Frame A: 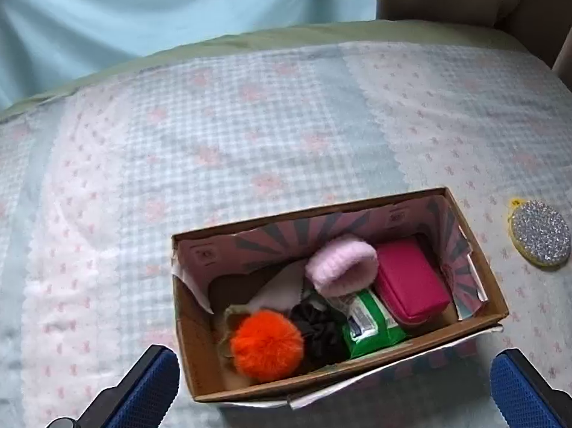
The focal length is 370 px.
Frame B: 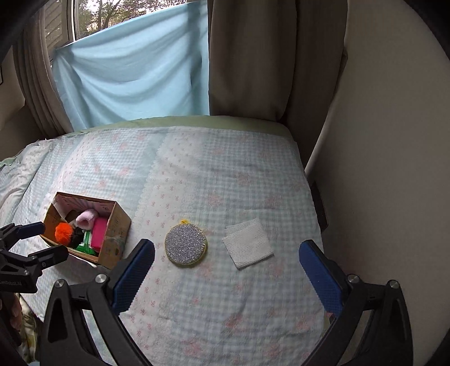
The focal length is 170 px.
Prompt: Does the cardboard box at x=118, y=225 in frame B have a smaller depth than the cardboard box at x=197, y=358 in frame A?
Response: Nope.

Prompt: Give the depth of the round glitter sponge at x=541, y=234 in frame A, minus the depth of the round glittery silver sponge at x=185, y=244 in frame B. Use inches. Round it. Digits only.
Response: 4

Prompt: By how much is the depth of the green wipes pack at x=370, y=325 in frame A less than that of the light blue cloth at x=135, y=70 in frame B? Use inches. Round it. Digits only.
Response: 13

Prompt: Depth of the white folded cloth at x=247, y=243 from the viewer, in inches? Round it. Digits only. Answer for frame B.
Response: 16

